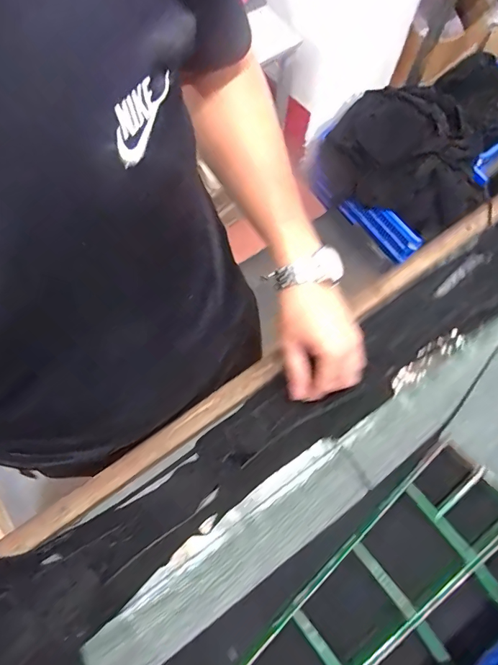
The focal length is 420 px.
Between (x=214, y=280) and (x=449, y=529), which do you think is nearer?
(x=214, y=280)

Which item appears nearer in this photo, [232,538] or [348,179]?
[232,538]

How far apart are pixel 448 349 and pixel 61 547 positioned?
1.778ft

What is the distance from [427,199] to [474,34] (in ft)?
2.705

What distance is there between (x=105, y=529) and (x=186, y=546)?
9.7 centimetres

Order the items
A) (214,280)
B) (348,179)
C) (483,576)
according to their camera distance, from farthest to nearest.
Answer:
(348,179)
(483,576)
(214,280)

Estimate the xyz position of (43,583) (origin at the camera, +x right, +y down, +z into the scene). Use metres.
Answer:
(-0.224, 0.274, 0.445)

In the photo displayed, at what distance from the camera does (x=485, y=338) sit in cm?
56.1

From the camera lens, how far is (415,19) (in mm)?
1652

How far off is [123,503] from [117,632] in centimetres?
12.7

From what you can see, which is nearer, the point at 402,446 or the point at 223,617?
the point at 223,617

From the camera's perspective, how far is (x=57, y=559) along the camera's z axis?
456 millimetres

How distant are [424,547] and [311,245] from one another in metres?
0.367

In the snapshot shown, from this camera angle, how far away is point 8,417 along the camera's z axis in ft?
0.877

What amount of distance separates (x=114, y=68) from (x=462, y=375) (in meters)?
0.515

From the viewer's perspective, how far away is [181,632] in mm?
418

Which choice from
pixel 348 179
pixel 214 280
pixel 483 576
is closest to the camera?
pixel 214 280

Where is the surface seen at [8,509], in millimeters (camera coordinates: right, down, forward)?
(-736, 543, 1260)

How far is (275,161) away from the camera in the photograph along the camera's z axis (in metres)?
0.414

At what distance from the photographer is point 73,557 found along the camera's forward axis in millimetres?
459

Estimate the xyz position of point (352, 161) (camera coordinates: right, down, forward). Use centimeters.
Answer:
(38.9, -64.1, 158.0)

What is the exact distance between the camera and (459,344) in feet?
1.852

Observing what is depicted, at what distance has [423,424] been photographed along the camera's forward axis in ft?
1.605
